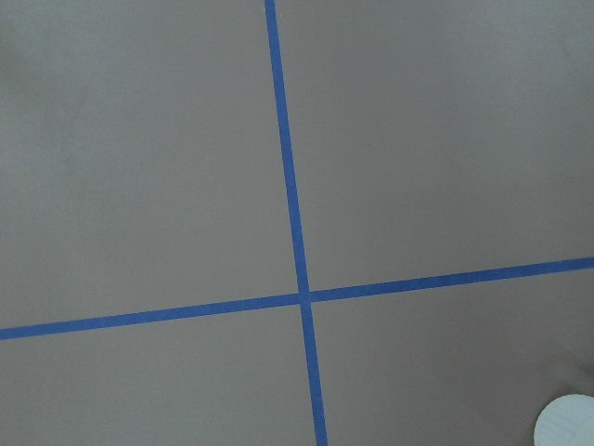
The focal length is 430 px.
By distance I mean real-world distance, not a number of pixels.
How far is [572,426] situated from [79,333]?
1.406ft

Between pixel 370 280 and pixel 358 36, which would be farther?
pixel 358 36

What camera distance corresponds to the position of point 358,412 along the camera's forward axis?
1.256ft

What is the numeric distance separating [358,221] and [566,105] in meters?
0.23

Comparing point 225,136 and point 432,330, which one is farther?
point 225,136

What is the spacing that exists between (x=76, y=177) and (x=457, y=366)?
1.308ft

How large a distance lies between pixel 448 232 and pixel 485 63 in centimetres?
16.9

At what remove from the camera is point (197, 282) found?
0.40m

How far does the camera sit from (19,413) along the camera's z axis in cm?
39.6

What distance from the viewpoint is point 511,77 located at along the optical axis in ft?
1.36

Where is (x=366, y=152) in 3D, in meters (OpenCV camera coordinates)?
(0.065, -0.069, 0.411)

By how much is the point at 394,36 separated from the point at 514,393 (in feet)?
1.15

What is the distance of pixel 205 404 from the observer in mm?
389

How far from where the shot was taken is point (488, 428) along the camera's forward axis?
0.38 meters

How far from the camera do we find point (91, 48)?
0.44 m

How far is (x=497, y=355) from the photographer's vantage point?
0.38 metres

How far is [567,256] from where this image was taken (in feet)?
1.28

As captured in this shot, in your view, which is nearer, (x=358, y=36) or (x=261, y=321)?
(x=261, y=321)

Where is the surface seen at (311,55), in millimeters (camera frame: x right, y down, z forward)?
(14, -167, 425)

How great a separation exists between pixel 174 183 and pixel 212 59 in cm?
13.0

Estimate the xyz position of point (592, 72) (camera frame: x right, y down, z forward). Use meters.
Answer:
(0.282, -0.147, 0.410)
